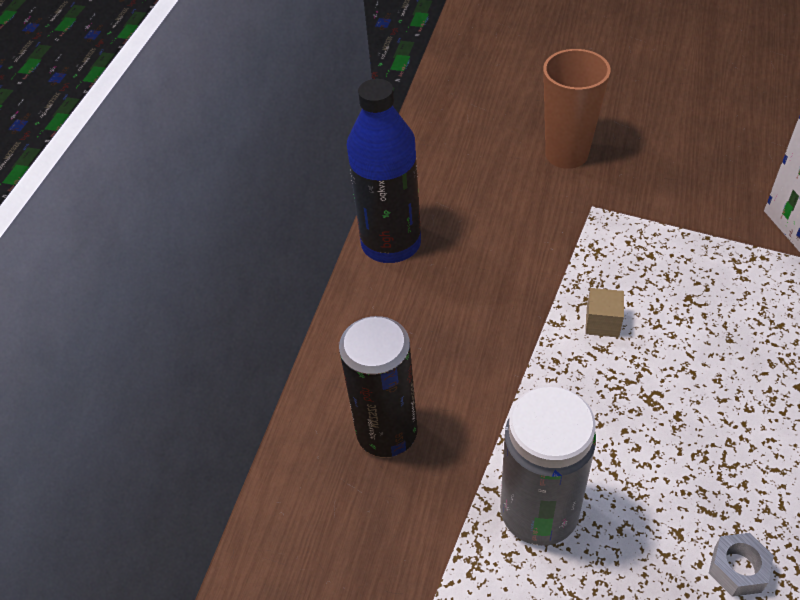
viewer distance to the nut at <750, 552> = 65cm
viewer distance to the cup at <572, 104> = 86cm
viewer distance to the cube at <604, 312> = 77cm
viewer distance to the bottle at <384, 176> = 78cm
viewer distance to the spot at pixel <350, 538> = 69cm
